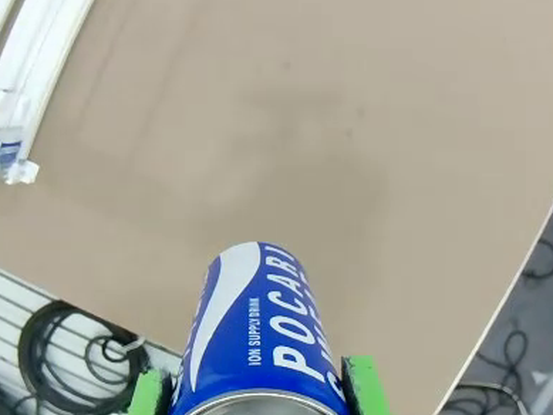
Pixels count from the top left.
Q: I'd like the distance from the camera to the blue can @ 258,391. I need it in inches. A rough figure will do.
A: 4 inches.
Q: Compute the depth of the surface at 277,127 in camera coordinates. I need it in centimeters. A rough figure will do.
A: 46 centimeters.
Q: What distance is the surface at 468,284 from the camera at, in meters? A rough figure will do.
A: 0.49 meters.
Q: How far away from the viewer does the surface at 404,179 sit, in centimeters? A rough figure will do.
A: 47 centimeters.
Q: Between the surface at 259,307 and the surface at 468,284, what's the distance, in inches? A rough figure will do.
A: 16 inches.
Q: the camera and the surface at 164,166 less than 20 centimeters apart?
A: No.
